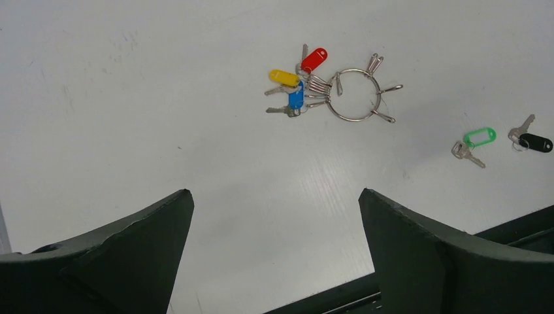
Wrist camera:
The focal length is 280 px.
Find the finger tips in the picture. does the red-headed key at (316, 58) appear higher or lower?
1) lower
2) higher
2

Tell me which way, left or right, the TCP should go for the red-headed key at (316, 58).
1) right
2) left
1

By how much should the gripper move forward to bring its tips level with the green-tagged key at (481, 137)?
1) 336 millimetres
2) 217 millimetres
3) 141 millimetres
2

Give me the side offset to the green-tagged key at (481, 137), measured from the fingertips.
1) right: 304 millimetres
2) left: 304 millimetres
1

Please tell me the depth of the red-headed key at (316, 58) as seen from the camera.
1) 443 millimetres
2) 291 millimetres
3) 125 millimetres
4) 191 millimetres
1

